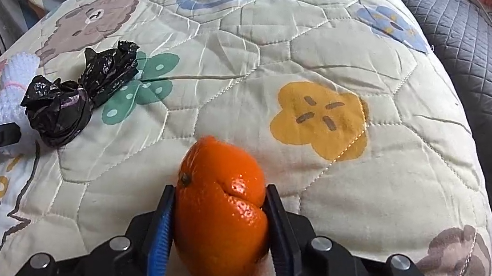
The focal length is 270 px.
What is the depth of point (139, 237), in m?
0.083
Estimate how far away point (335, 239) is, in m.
0.107
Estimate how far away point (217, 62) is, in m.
0.225
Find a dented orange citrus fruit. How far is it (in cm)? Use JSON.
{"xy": [222, 215], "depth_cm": 9.1}
